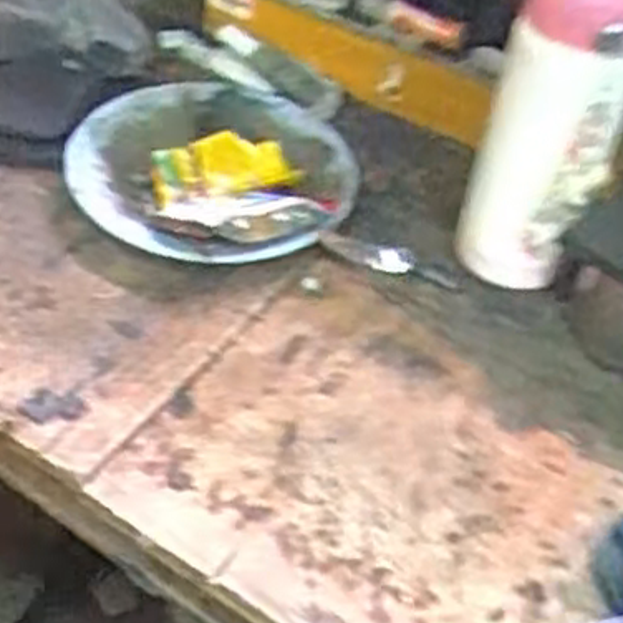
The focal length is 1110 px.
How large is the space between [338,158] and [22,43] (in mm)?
250

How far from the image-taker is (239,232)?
2.347ft

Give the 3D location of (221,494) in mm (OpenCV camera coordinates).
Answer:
(-50, 101, 611)

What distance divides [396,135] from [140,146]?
20.1 cm

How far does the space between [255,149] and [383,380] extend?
0.196m

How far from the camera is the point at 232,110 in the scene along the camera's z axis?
2.629 ft

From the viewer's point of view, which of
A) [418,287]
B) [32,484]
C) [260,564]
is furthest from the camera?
[418,287]

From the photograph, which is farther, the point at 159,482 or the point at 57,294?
the point at 57,294

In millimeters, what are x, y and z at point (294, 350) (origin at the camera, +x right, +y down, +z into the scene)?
(-11, 24, 694)

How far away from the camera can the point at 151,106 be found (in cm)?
79.0

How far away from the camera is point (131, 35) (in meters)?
0.833

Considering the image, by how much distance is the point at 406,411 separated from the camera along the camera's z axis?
0.676 metres

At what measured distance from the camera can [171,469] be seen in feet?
2.018

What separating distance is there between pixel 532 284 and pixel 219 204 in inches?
8.36

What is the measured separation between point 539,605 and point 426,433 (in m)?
0.123

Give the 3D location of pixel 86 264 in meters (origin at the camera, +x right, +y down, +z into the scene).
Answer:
(-0.145, -0.031, 0.709)

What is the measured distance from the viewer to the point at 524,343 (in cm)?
72.1

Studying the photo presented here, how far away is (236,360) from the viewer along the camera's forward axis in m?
0.680

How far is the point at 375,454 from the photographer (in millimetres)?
645

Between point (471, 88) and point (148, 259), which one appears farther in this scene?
point (471, 88)

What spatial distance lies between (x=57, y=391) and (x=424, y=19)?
0.440m

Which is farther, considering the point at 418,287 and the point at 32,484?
the point at 418,287

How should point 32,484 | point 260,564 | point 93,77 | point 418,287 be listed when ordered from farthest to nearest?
point 93,77 > point 418,287 > point 32,484 > point 260,564
